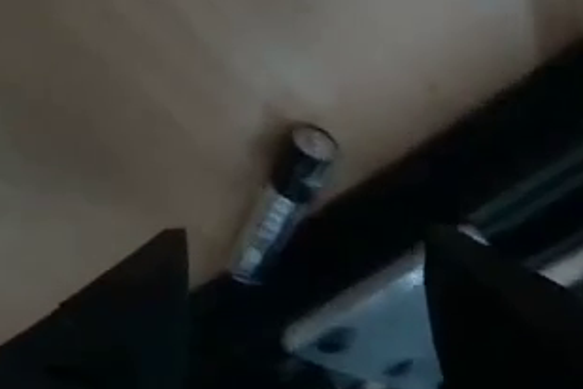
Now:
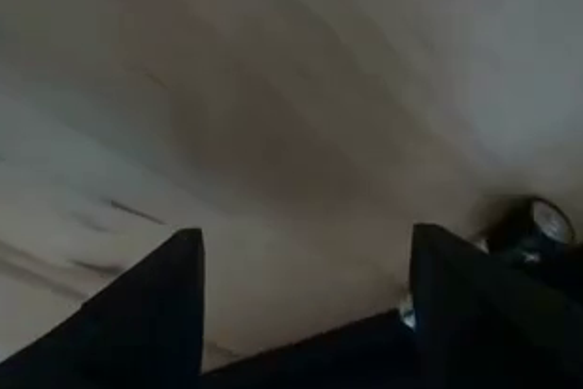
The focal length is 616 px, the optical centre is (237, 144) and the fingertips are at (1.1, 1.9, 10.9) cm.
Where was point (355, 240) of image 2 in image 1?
[162, 199]
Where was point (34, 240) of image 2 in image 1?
out of view
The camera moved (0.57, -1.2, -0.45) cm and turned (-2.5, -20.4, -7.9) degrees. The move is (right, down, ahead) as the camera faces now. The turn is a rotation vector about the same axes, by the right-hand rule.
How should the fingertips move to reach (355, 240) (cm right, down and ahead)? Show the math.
Same point in image 1: (162, 199)
Lens distortion: small
Without the rotation = (162, 199) rotated by (2.5, 20.4, 7.9) degrees = (378, 177)
Shift in y = 177 - 240 = -63 px
Pixels from centre = 177 - 144 = 33 px
Depth = (focal length * move down - pixels from centre * move ahead) / shift = (616 * (-1.2) - 33 * (-0.45)) / (-63) = (-739.2 - (-14.85)) / (-63) = -724.35 / (-63) = 11.5 cm
Right of the camera = (x - centre x) * depth / focal length = (355 - 237) * 11.5 / 616 = 2.2 cm
Down from the camera = (y - centre y) * depth / focal length = (240 - 144) * 11.5 / 616 = 1.8 cm
Offset = (right, down, depth) - fingertips = (2.2, 1.8, 11.5) - (1.1, 1.9, 10.9) = (1.1, -0.1, 0.6) cm
Between the fingers? maybe
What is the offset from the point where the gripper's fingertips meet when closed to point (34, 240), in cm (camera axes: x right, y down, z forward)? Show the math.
Same point in image 1: out of view, so can't triangulate
Estimated depth ≈ 12.2 cm
Right of the camera = (x - centre x) * depth / focal length = (34 - 237) * 12.2 / 616 = -4.0 cm
Down from the camera = (y - centre y) * depth / focal length = (240 - 144) * 12.2 / 616 = 1.9 cm
Offset = (right, down, depth) - fingertips = (-4.0, 1.9, 12.2) - (1.1, 1.9, 10.9) = (-5.1, 0.0, 1.3) cm
Between the fingers? no
